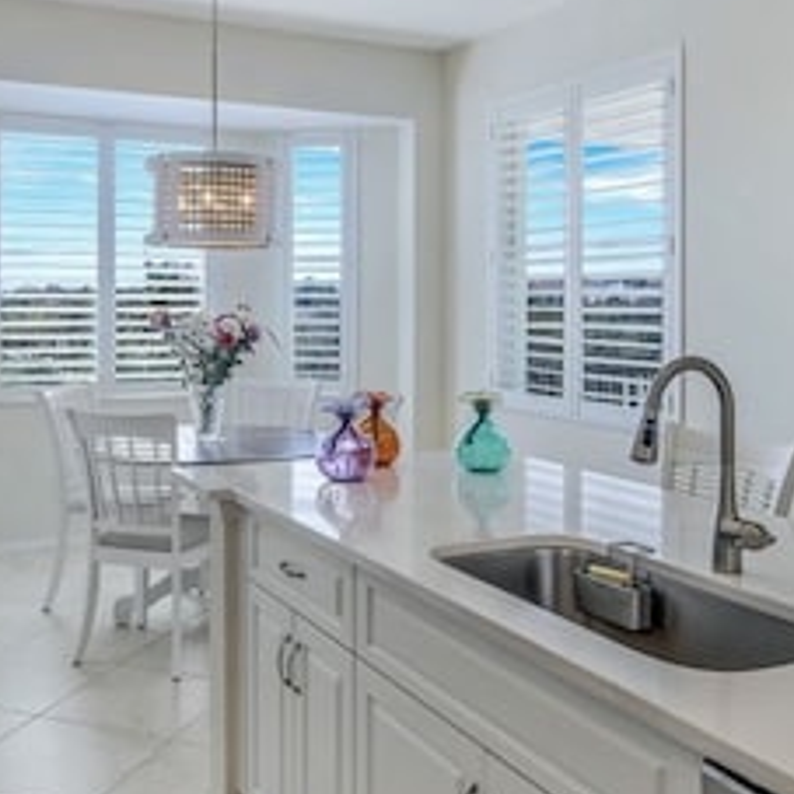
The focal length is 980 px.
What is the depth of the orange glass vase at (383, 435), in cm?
278.7
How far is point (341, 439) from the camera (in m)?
2.63
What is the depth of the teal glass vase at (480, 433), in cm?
273.0
